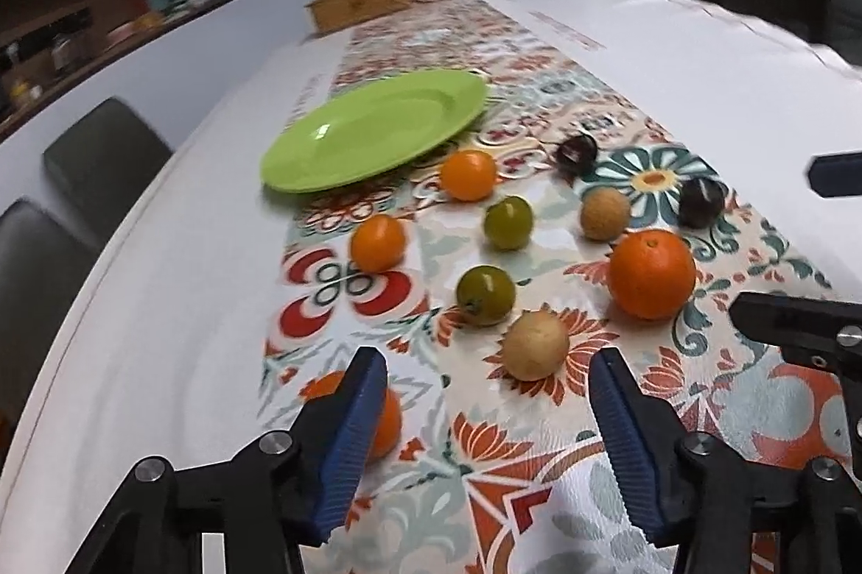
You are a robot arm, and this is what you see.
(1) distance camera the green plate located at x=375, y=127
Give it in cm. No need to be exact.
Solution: 42 centimetres
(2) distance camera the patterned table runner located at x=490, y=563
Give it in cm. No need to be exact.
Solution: 13 centimetres
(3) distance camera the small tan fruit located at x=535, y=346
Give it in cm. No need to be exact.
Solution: 17 centimetres
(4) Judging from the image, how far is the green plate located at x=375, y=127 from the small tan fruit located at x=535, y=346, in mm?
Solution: 314 millimetres
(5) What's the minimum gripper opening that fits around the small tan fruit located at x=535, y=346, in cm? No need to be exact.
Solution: 3 centimetres
